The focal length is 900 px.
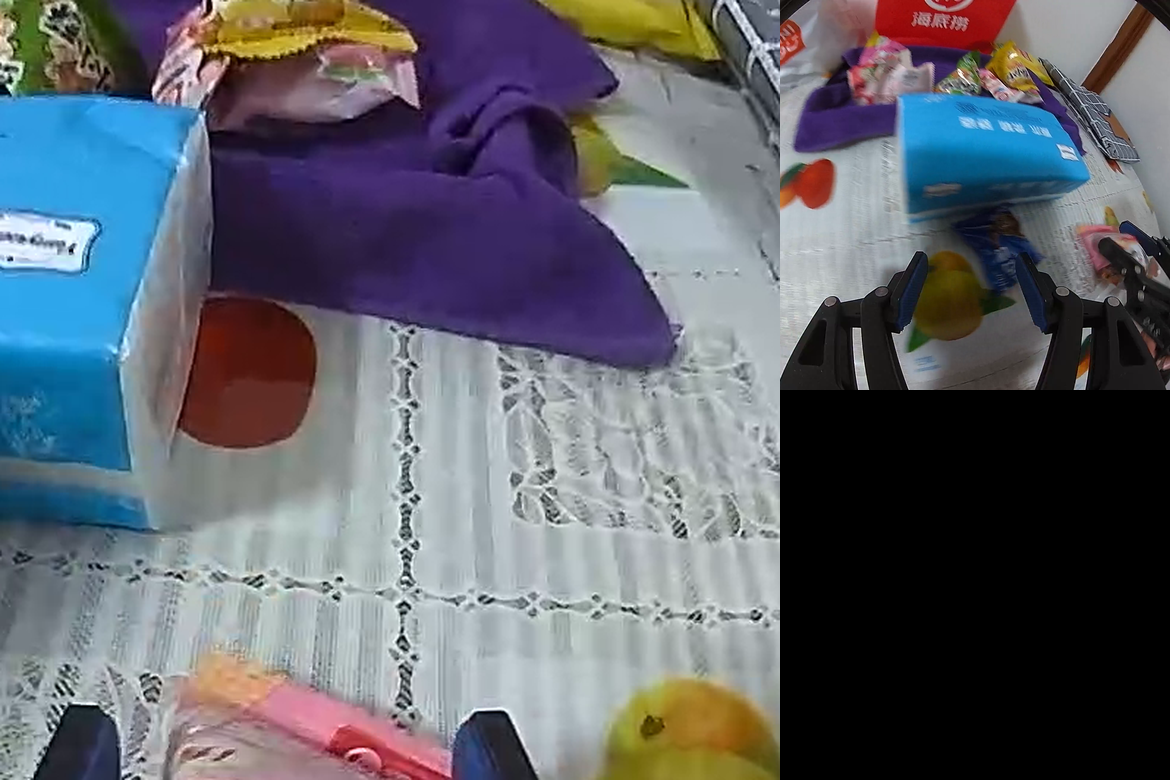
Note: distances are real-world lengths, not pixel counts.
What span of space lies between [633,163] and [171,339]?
0.202 metres

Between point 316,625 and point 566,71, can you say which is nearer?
point 316,625

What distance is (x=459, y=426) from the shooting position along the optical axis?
212 millimetres

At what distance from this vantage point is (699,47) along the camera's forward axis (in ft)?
1.306

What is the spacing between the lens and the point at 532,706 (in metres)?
0.162

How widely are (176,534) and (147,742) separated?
0.153ft

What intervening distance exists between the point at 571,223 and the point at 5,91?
0.167 metres

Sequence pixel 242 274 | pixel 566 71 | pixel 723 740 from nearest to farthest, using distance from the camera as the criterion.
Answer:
pixel 723 740
pixel 242 274
pixel 566 71

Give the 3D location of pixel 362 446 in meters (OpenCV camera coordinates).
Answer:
(-0.006, 0.013, 0.203)

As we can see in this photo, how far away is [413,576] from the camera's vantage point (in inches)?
7.08

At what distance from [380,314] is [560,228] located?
0.052 meters

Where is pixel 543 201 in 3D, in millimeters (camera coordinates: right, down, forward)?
(39, -48, 225)

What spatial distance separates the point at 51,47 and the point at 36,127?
0.319ft

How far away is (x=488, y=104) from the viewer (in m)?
0.253

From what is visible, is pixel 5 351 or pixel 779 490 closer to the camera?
pixel 5 351

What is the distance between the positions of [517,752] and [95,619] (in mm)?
96

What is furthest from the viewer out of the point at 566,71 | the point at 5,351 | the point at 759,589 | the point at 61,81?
the point at 566,71

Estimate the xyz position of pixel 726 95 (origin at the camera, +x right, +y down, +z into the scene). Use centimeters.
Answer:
(15.6, -13.8, 38.3)

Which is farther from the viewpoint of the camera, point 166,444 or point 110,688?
point 166,444

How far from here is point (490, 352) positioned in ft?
0.757

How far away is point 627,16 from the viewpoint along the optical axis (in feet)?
1.297

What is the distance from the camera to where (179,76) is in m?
0.266

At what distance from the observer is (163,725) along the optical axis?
0.488 ft
